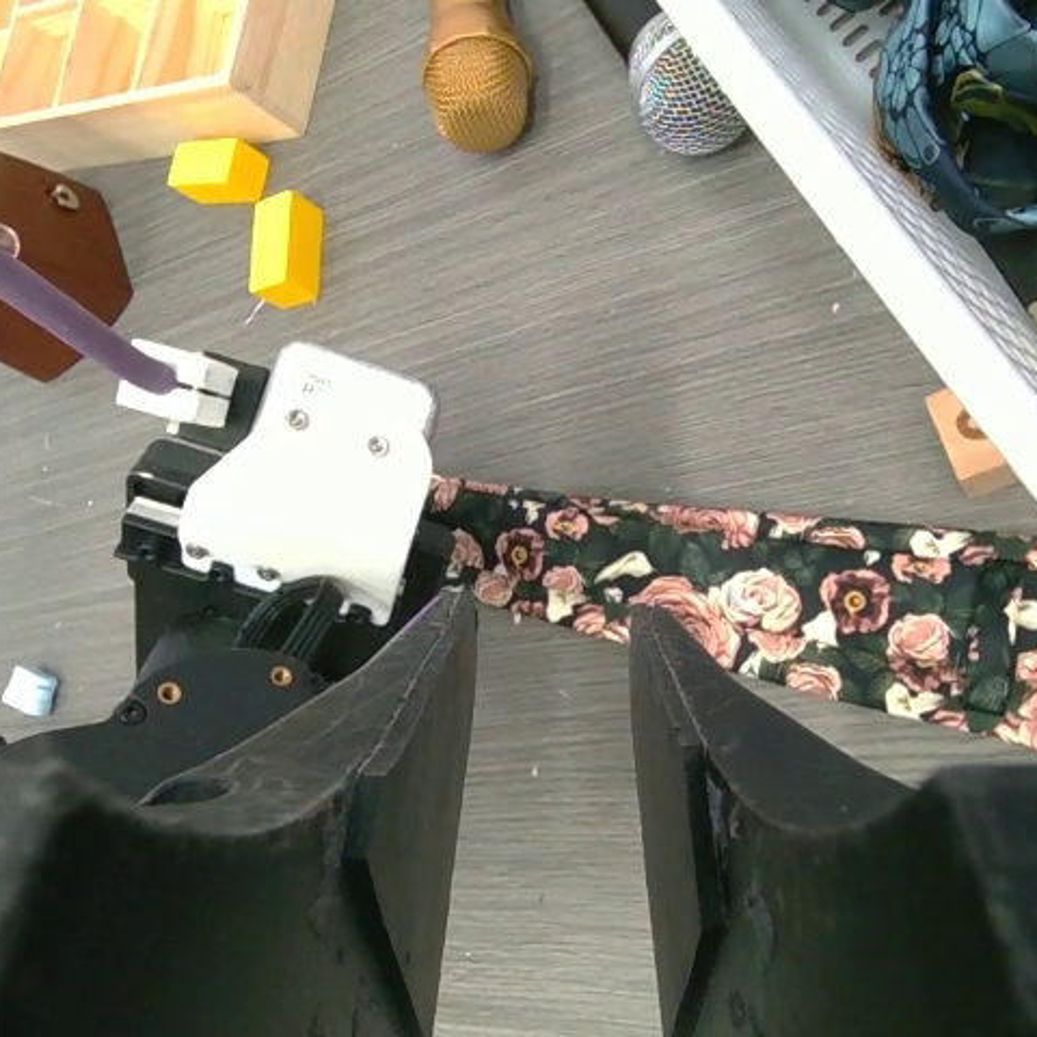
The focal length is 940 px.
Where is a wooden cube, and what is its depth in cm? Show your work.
Location: (288, 221)
Edge pixels: (282, 307), (292, 191)
Apparent span = sqrt((292 - 282)**2 + (307 - 191)**2) = 116 px
Real span ~ 5.8 cm
Depth = focal length * real span / apparent span = 940 * 5.8 / 116 = 47.0 cm
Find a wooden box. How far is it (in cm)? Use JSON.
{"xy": [78, 81], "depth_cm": 55.4}
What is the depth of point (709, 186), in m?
0.38
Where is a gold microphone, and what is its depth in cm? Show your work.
Location: (480, 70)
Edge pixels: (424, 76), (530, 76)
Apparent span = 530 - 424 = 106 px
Real span ~ 4.6 cm
Depth = focal length * real span / apparent span = 940 * 4.6 / 106 = 40.8 cm
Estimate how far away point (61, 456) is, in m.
0.56
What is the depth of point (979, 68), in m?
0.27
